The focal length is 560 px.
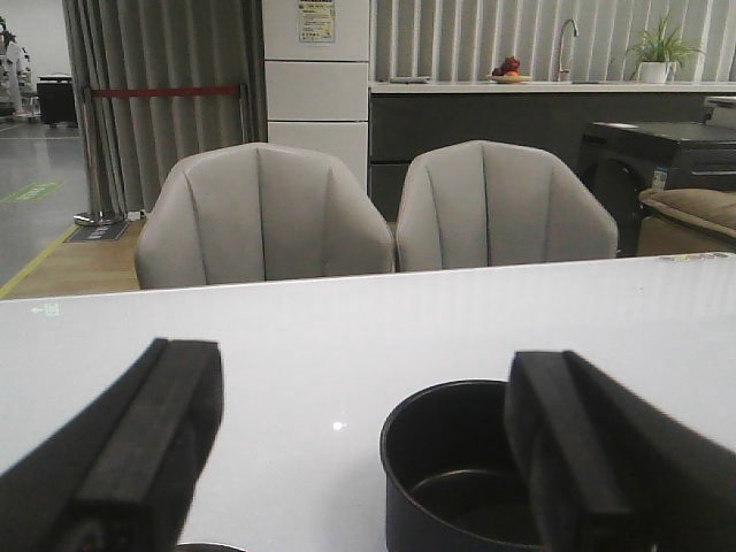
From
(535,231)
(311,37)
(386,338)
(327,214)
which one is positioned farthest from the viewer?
(311,37)

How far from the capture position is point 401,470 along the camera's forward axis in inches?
17.43

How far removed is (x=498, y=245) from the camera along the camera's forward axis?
126.3cm

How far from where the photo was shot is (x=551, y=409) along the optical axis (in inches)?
3.63

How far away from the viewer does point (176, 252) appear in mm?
1039

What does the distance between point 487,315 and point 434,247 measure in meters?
0.421

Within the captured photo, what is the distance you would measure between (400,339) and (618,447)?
641 mm

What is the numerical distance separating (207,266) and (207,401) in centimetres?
104.8

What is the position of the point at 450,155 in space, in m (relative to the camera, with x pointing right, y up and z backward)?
(0.180, 0.210, -1.252)

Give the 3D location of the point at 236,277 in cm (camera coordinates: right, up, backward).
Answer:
(-26.8, -5.5, -114.0)

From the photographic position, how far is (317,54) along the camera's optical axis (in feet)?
10.065

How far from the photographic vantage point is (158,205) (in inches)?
41.69

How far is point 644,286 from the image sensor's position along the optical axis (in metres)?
0.892

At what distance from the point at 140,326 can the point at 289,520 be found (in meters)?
0.401

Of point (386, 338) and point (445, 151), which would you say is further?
point (445, 151)

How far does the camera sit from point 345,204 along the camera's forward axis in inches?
44.59

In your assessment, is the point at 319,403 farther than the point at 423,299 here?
No

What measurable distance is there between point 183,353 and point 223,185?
1.060 m

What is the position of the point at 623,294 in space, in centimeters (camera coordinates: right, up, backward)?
(38.7, -6.8, -86.2)

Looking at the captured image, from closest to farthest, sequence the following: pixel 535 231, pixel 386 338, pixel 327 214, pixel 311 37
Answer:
pixel 386 338 → pixel 327 214 → pixel 535 231 → pixel 311 37

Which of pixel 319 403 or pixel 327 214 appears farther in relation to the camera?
pixel 327 214

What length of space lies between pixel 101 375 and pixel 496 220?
0.881m

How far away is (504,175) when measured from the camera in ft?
4.125
